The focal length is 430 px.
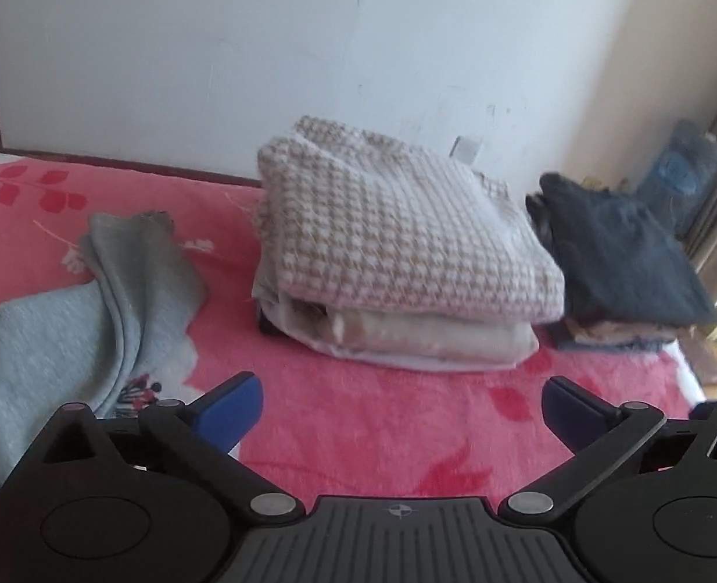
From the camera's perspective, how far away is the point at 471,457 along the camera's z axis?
1.238 ft

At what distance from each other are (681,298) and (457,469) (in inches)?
15.25

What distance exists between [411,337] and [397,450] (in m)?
0.104

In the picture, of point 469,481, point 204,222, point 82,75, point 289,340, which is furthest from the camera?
point 82,75

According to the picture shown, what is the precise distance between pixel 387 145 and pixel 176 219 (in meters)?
0.270

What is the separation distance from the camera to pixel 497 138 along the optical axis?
4.137ft

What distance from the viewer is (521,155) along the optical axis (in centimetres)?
130.0

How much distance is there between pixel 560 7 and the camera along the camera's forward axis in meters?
0.939

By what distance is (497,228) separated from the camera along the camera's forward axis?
411mm

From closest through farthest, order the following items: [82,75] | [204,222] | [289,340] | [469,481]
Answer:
[469,481]
[289,340]
[204,222]
[82,75]

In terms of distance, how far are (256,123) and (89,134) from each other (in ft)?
1.957

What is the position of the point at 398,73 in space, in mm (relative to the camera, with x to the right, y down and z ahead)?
(102, -613, 1115)

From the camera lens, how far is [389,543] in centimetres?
5.5

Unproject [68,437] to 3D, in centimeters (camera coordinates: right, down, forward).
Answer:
(-6.7, 3.3, 8.0)

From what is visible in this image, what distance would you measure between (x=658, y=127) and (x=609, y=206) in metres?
1.023

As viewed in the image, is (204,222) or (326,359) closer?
(326,359)

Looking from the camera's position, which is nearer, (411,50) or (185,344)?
(185,344)

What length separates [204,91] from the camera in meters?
1.126

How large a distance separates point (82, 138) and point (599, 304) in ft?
4.969

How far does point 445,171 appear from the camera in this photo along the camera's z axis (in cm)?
45.9

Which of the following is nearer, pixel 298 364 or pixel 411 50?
pixel 298 364

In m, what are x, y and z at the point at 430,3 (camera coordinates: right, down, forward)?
(0.175, -0.762, 0.964)

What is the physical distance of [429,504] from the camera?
0.063m
